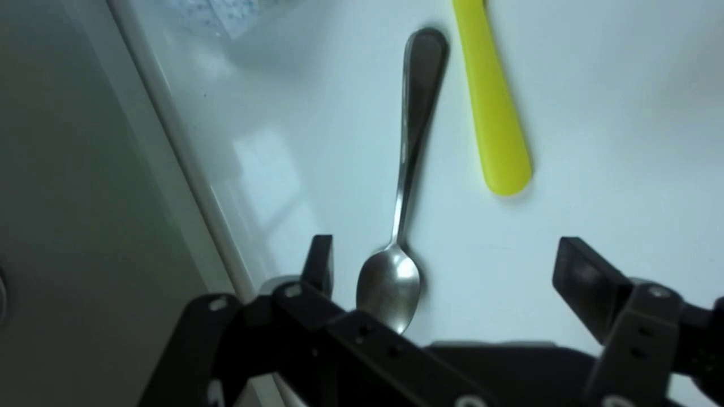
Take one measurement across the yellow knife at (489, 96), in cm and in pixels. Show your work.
True size ~ 1.9 cm
Edges: (470, 100), (511, 92)
Apparent size = sqrt((511 - 470)**2 + (100 - 92)**2) = 42 px
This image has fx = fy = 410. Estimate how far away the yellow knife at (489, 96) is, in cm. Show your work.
Depth = focal length * true size / apparent size = 410 * 1.9 / 42 = 18.5 cm
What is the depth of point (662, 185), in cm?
19.8
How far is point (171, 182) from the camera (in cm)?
22.8
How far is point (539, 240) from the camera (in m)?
0.218
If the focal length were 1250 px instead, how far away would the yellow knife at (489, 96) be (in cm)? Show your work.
Depth = focal length * true size / apparent size = 1250 * 1.9 / 42 = 56.5 cm
